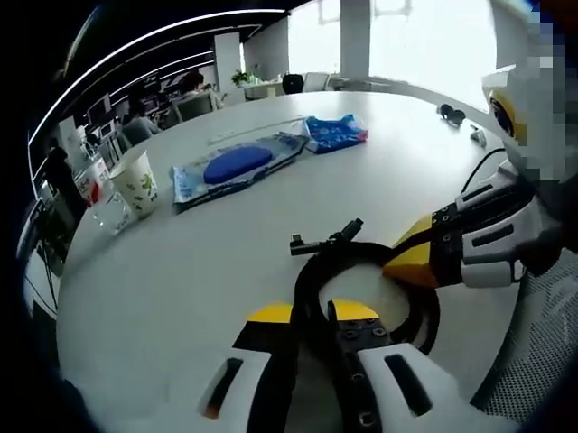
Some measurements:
In camera coordinates, the white round table at column 181, row 271 has a depth of 5.8 in.
The distance between the lens and the surface at column 255, row 66 is 159.4 in.
Of the two, the surface at column 320, row 294 and the blue snack packet at column 334, row 133, the farther is the blue snack packet at column 334, row 133.
Depth comparison of the surface at column 403, row 291 and the surface at column 361, row 339: the farther is the surface at column 403, row 291.
